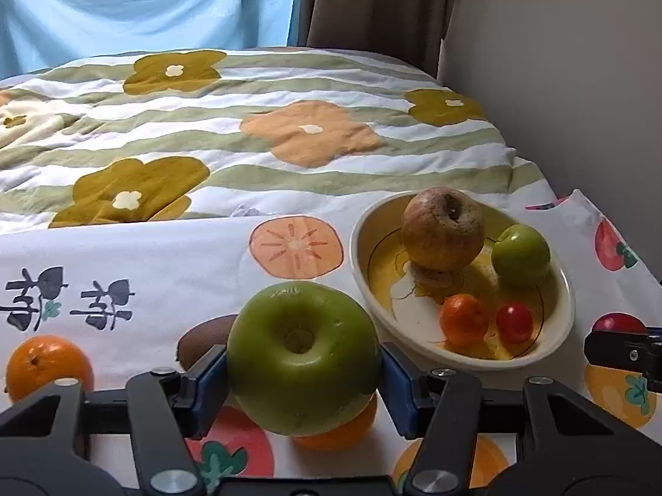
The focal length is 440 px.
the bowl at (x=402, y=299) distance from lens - 35.3 cm
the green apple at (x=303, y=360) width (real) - 4.6 cm
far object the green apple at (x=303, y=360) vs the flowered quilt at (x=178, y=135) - the flowered quilt
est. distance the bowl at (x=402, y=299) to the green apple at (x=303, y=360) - 24.3 cm
